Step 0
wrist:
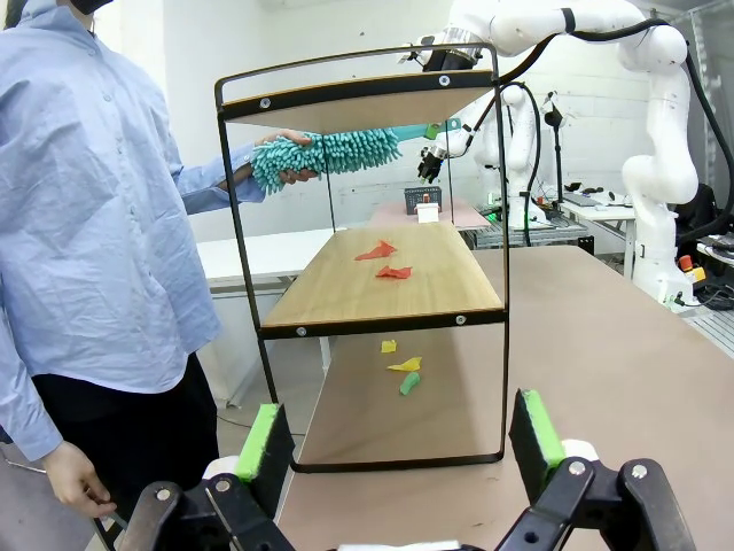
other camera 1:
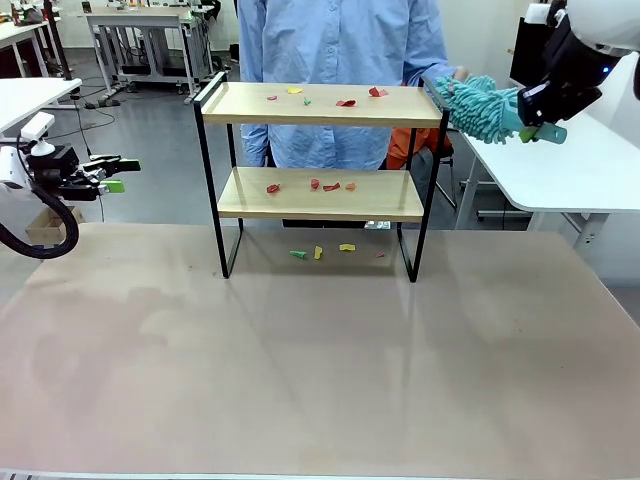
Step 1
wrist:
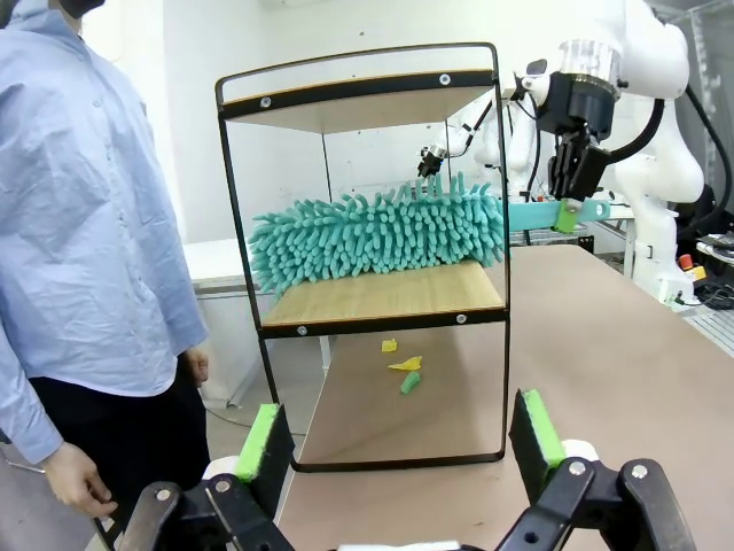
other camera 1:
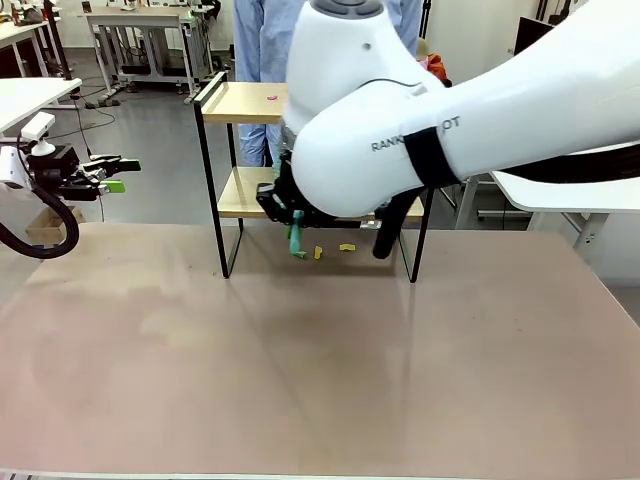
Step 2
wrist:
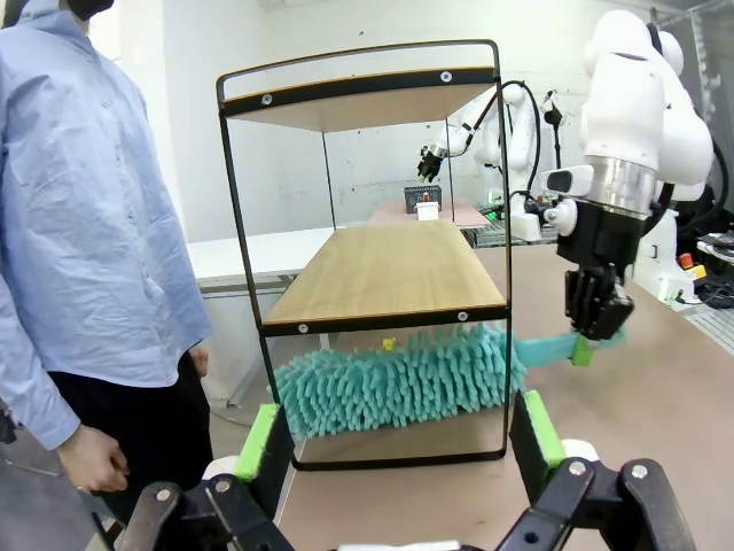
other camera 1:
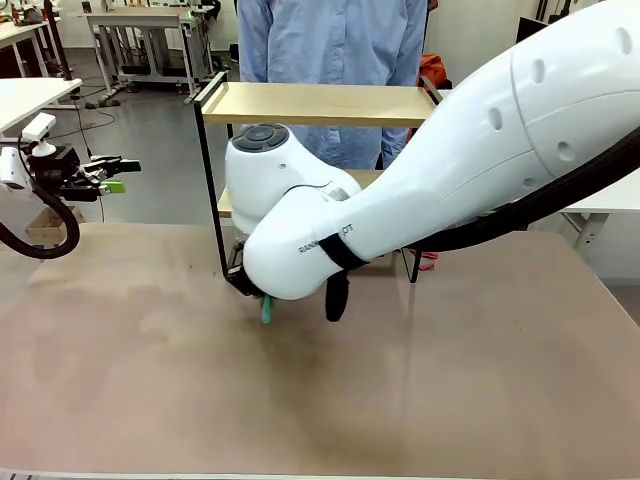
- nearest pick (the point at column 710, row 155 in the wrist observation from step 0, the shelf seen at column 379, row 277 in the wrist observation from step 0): shelf seen at column 379, row 277 in the wrist observation from step 0
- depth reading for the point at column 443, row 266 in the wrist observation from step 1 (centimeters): 42.2
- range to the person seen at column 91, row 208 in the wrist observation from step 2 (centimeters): 40.7
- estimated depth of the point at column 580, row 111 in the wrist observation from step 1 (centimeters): 37.0
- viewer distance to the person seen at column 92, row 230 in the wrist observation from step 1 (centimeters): 40.1
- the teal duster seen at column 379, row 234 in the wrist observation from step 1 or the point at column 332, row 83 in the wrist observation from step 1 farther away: teal duster seen at column 379, row 234 in the wrist observation from step 1
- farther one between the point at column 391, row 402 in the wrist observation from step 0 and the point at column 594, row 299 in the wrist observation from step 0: point at column 594, row 299 in the wrist observation from step 0
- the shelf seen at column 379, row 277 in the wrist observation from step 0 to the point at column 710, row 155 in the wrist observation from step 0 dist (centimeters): 383.2
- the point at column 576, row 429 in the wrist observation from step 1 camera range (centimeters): 38.4
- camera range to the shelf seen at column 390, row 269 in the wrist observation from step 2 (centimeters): 43.0
